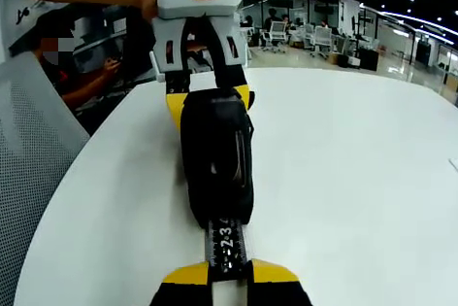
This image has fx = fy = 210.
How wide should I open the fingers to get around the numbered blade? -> The numbered blade has a width of 2.5 centimeters.
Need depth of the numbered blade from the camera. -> The scene depth at the numbered blade is 12.2 centimeters.
